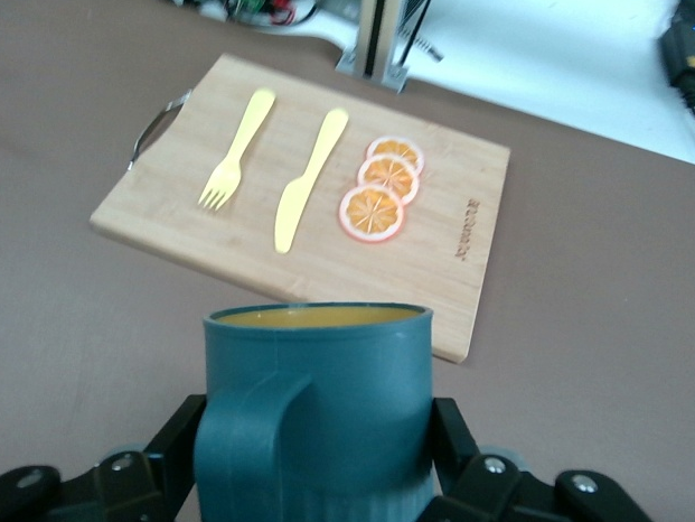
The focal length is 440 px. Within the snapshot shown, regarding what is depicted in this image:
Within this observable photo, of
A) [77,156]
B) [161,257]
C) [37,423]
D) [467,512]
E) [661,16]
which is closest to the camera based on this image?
[467,512]

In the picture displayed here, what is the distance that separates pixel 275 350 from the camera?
109 mm

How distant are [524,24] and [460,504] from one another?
0.692 meters

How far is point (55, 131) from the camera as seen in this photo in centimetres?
42.2

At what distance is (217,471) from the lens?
0.094 meters

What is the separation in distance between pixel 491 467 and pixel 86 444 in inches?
11.41

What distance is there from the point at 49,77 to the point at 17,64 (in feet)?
0.133

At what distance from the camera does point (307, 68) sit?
0.500m

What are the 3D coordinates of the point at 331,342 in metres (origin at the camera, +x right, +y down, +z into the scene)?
(-0.004, 0.020, 0.109)

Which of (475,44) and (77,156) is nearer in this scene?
(77,156)

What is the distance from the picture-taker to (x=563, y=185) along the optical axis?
0.452m

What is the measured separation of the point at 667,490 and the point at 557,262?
0.629 ft

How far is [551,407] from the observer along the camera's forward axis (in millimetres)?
334

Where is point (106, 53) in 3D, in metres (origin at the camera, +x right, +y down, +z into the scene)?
(-0.271, -0.233, 0.485)

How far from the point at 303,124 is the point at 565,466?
0.371 metres

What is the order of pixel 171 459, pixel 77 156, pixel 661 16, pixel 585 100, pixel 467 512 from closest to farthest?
pixel 467 512
pixel 171 459
pixel 77 156
pixel 585 100
pixel 661 16

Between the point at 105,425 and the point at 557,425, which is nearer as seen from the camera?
the point at 105,425

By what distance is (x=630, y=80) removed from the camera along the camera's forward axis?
574mm

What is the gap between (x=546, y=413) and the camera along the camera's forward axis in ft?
1.086

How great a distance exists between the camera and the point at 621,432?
33.0 cm

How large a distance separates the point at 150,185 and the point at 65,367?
0.163 metres

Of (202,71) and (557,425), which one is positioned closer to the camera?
(557,425)

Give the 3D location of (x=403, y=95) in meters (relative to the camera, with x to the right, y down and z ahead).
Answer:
(0.064, -0.188, 0.495)
